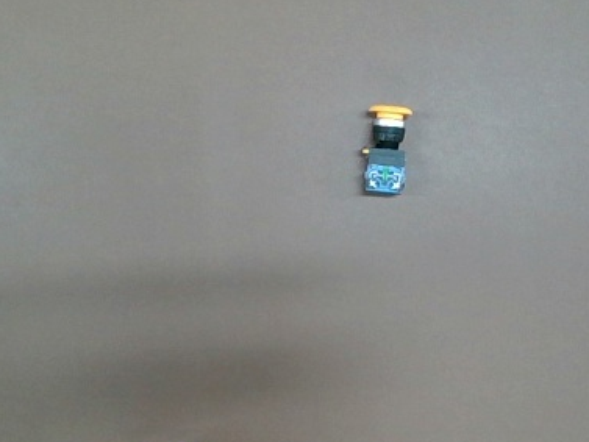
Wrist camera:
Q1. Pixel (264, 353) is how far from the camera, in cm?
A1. 57.9 cm

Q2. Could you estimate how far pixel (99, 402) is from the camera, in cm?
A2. 59.5 cm

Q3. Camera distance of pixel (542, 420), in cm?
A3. 55.9 cm

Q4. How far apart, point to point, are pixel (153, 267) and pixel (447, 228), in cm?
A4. 27.9 cm

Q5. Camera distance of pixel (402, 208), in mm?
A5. 561 mm

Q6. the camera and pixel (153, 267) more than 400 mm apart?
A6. Yes

